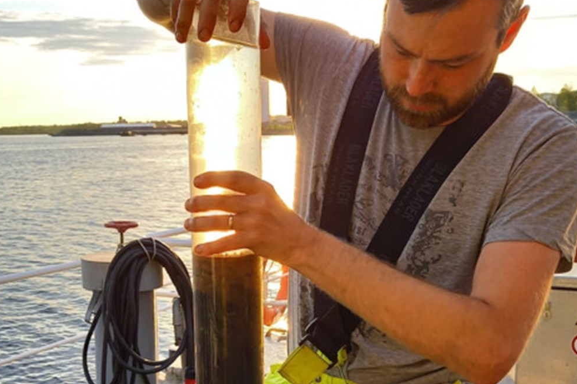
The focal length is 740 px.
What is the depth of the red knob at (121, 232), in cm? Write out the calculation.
Edge pixels: (104, 224), (138, 225)
Physical size ≈ 17.0 cm
Size in the image = √((138 - 104)² + (225 - 224)²) = 34 px
Distance = focal length × physical size / size in the image = 740 × 17.0 / 34 = 370.0 cm
